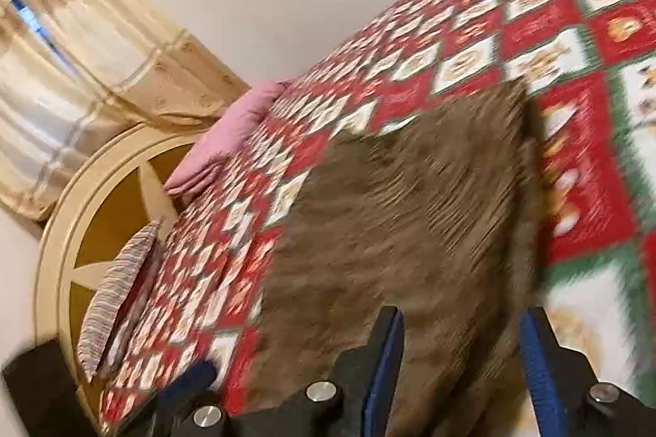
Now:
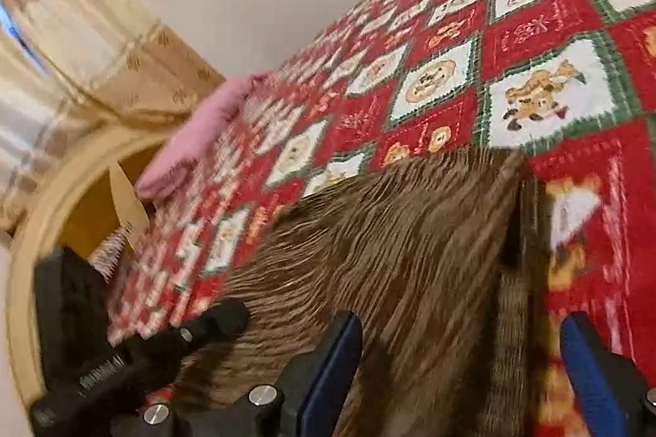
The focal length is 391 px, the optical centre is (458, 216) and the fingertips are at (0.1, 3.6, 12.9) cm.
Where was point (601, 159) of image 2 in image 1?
[577, 92]
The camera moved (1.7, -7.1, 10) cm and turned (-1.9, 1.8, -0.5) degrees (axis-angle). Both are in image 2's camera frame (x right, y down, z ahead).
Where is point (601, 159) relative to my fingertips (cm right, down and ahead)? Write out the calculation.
In image 1: (577, 92)
Lens distortion: too large to triangulate
Depth by eye: about 15.3 cm
Right of the camera: about 5.9 cm
Down from the camera: about -2.4 cm
From the fingertips = (right, down, depth) - fingertips = (5.9, -2.4, 15.3) - (0.1, 3.6, 12.9) = (5.8, -6.0, 2.4) cm
Between the fingers? no
